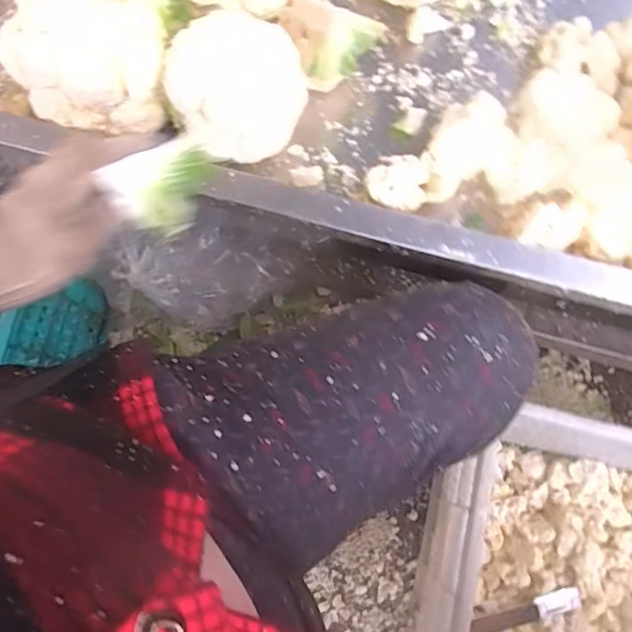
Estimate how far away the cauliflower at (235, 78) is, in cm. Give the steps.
Edges: (235, 10), (236, 164)
Physical size ≈ 14.4 cm
Apparent size = √((236 - 235)² + (164 - 10)²) = 154 px
Focal length ≈ 560 px
Distance from the camera = focal length × physical size / apparent size = 560 × 14.4 / 154 = 52.4 cm
